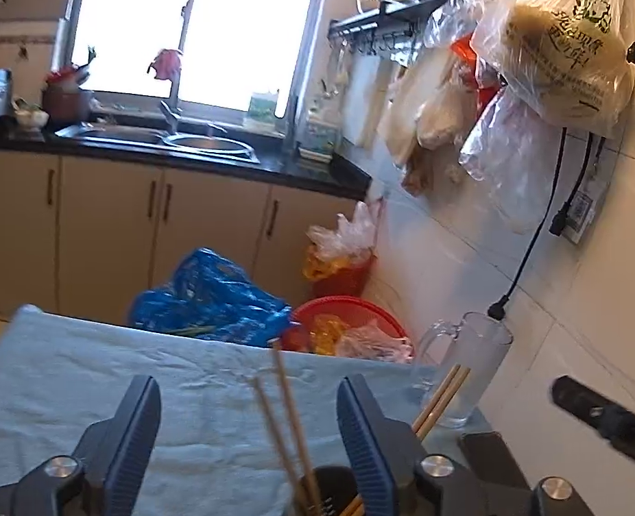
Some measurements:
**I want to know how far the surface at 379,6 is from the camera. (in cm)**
118.7

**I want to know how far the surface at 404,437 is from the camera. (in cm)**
9.7

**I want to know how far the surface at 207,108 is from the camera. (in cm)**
182.8

